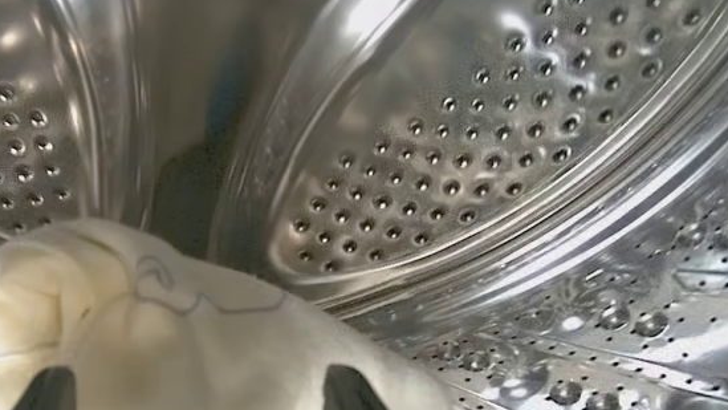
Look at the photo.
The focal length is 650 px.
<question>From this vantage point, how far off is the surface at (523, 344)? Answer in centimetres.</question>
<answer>Its depth is about 26.8 cm.</answer>
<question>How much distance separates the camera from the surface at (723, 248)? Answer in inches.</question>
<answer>Close to 9.9 in.</answer>
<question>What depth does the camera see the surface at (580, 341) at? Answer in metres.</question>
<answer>Its depth is about 0.259 m.</answer>
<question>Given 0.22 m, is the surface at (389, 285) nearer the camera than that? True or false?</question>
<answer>False.</answer>
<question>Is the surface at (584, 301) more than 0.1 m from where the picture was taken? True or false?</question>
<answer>True.</answer>
